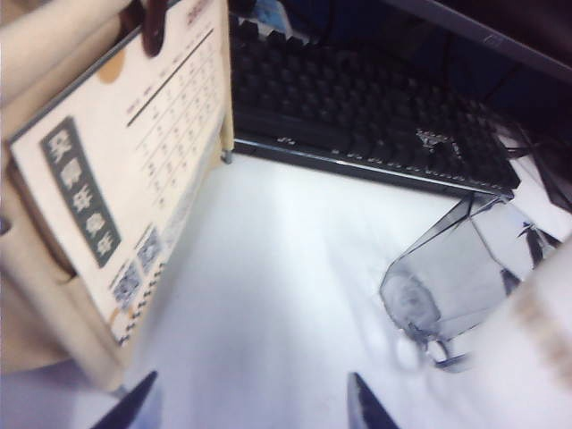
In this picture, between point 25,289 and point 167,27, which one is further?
point 167,27

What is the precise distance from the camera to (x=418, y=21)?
0.464 metres

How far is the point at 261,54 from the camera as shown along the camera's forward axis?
1.184ft

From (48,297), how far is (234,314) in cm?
13.5

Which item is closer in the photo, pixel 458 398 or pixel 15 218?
pixel 15 218

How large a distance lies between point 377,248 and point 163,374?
206mm

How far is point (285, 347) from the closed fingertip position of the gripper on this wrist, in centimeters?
16.7

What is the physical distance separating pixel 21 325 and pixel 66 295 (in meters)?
0.020

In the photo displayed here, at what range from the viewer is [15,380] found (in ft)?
0.600

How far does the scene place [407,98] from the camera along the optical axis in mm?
442

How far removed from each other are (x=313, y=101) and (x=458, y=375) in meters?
0.254

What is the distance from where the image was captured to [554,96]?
64.6 cm

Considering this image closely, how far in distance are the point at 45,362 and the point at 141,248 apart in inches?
2.25

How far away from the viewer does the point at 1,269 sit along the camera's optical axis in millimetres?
112

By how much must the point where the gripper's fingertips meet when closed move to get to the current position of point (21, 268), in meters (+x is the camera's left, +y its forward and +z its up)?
(0.067, 0.020, 0.023)

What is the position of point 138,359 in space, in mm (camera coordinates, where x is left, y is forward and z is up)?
(81, 212, -75)

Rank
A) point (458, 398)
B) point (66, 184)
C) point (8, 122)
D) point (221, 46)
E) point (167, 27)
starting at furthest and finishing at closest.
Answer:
point (458, 398) > point (221, 46) > point (167, 27) > point (66, 184) > point (8, 122)

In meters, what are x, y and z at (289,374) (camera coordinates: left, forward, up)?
(0.003, 0.247, -0.096)

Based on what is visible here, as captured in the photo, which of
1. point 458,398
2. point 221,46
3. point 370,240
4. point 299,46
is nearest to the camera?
point 221,46

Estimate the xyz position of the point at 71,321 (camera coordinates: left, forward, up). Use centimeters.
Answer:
(7.7, 14.1, -3.7)

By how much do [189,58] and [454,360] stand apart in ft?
0.843

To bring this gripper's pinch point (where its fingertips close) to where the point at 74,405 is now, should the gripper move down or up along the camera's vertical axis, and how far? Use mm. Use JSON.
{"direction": "down", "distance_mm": 50}

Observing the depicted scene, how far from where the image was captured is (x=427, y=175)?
413 mm

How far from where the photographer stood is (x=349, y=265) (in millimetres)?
324

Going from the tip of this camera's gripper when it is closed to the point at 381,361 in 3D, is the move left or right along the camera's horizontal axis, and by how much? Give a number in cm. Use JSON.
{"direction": "right", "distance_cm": 7.0}

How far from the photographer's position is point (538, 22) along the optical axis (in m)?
0.399

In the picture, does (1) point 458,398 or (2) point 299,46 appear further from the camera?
(2) point 299,46
